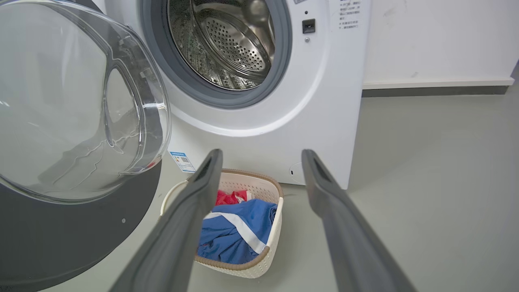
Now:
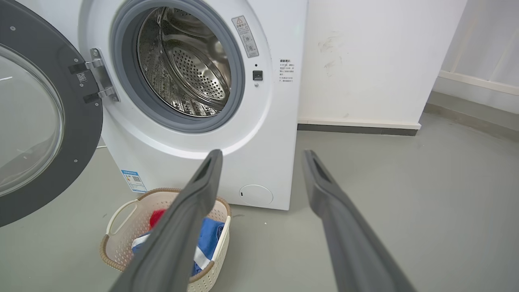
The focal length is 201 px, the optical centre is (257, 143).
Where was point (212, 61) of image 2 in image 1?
[249, 27]
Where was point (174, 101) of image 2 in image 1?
[212, 77]
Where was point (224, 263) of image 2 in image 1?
[278, 247]
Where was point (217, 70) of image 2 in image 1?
[255, 37]
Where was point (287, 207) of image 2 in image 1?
[345, 186]
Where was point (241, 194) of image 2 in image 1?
[291, 172]
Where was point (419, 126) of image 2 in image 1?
[512, 81]
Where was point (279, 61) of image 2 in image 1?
[339, 1]
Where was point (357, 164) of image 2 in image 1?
[430, 133]
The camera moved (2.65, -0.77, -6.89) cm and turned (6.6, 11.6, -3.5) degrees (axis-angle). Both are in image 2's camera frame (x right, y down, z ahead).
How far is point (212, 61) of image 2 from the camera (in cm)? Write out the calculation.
Same point in image 1: (249, 27)
Lens distortion: small
With the camera's turn undone = (249, 27) rotated by (-6.6, -11.6, 3.5) degrees = (215, 52)
Shift in y = 52 - 61 = -9 px, too small to triangulate
Depth ≈ 82.8 cm
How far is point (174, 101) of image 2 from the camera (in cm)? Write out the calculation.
Same point in image 1: (212, 77)
Lens distortion: small
With the camera's turn undone = (212, 77) rotated by (-6.6, -11.6, 3.5) degrees = (173, 94)
Shift in y = 94 - 101 = -7 px, too small to triangulate
Depth ≈ 66.5 cm
